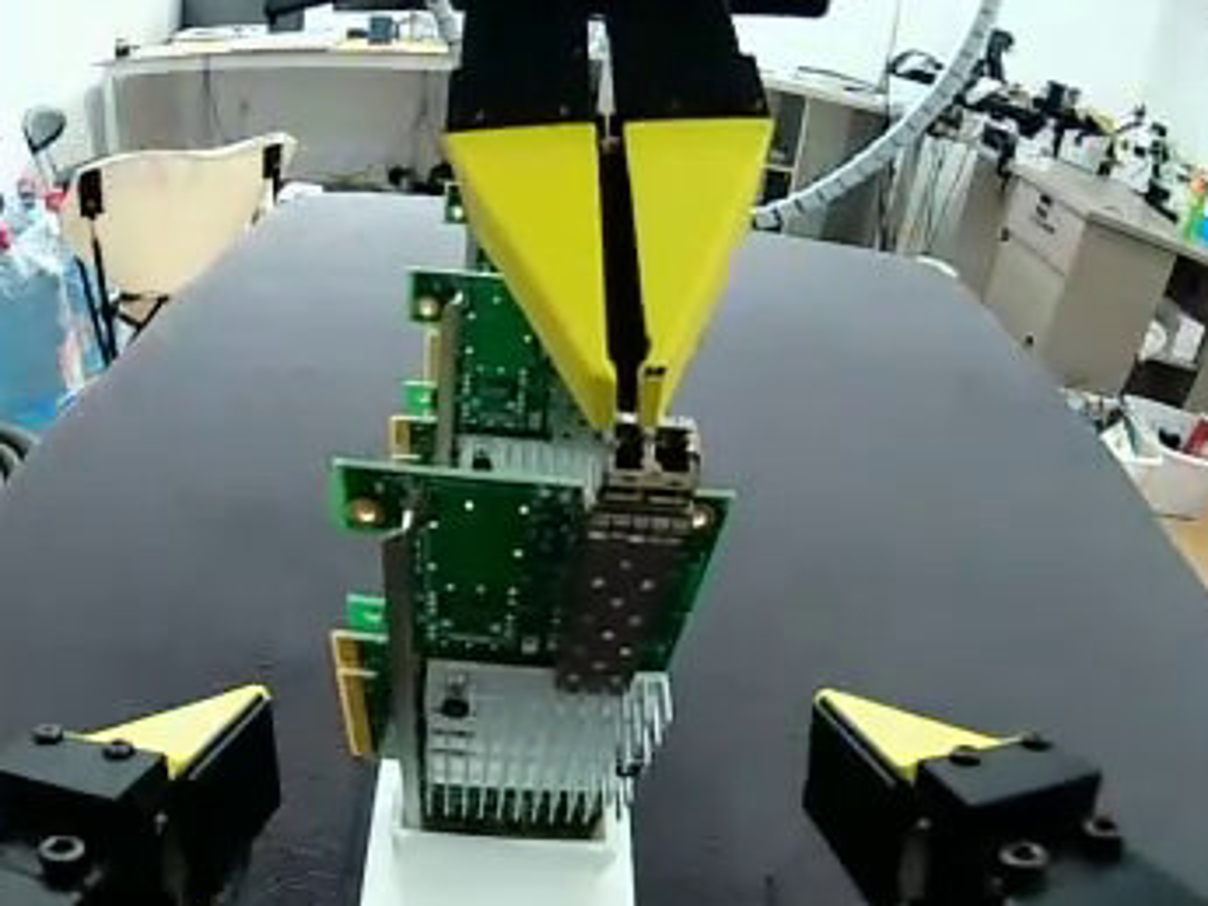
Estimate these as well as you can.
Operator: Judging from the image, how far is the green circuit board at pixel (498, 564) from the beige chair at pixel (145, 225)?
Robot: 143.3 cm.
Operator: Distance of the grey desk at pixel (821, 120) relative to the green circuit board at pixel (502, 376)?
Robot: 281.9 cm.
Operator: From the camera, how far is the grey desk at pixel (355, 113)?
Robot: 282.2 cm.
